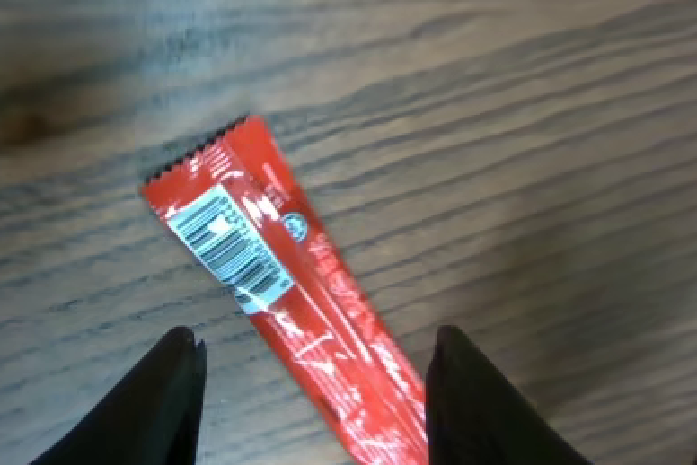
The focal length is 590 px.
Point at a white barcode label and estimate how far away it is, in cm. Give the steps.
Pixel: (218, 232)
Edge pixels: (209, 270), (257, 233)
Apparent size = √((257 - 209)² + (270 - 233)²) = 61 px
Actual size ≈ 1.6 cm
Distance from the camera = focal length · actual size / apparent size = 590 · 1.6 / 61 = 15.5 cm
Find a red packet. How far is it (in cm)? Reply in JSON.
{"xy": [225, 196], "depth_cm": 14.9}
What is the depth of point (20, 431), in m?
0.140
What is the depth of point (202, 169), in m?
0.147
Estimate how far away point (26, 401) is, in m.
0.139
